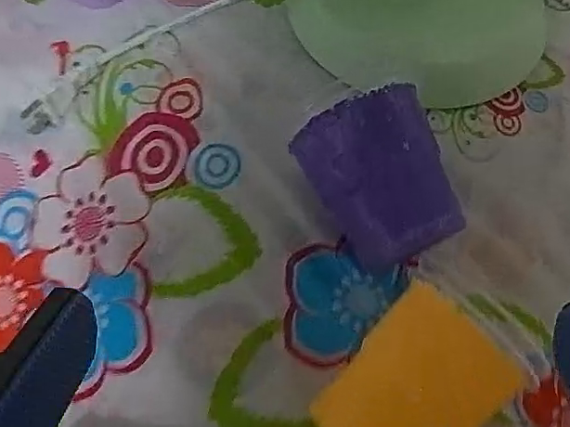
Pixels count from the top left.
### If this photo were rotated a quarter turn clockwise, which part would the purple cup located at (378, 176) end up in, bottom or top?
bottom

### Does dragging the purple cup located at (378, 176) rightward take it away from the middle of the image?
yes

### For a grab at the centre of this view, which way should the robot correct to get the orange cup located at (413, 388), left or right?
right

